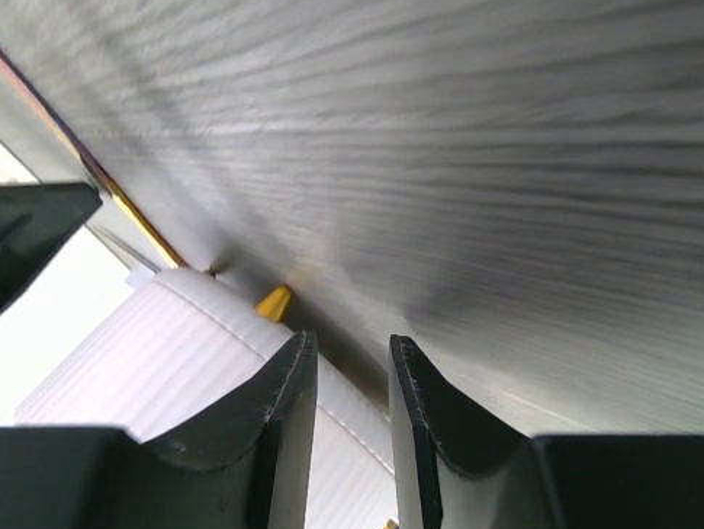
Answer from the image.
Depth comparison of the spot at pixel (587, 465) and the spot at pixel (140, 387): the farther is the spot at pixel (140, 387).
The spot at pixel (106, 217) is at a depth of 15.5 inches.
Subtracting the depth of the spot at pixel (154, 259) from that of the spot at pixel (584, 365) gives -11.5 inches.
